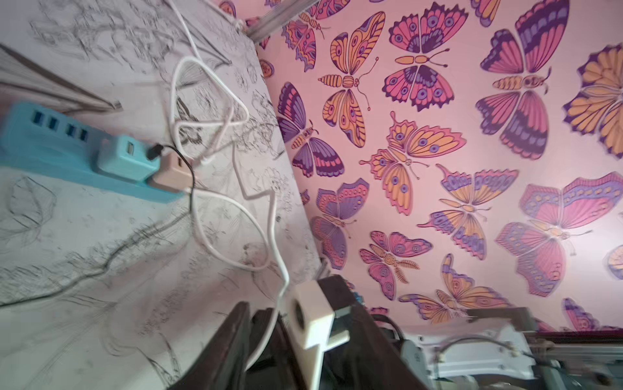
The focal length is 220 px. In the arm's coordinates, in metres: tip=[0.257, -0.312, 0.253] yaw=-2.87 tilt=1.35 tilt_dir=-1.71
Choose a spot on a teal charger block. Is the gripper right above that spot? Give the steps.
Teal charger block: pixel (122, 160)
Spot straight below the gripper: (58, 340)
Gap right in the image ≈ -0.045 m, ignoring height (the point only appears right of the landing spot because of the viewpoint)
Gap up in the image ≈ 0.128 m
Image right, in the arm's axes = (cos(yaw), sin(yaw)) = (cos(-2.87), sin(-2.87)) = (-0.963, -0.268)
Image up, in the arm's axes = (-sin(yaw), cos(yaw)) = (0.268, -0.963)
Move = gap right · image right + gap up · image up = -0.045 · (-0.963, -0.268) + 0.128 · (0.268, -0.963) = (0.078, -0.111) m
Goal = tip + move = (0.257, -0.312) + (0.078, -0.111) = (0.335, -0.423) m
Distance to move = √(0.078² + (-0.111)²) = 0.136 m
Lined up (within 0.02 m)? 0.136 ≥ 0.02, so no
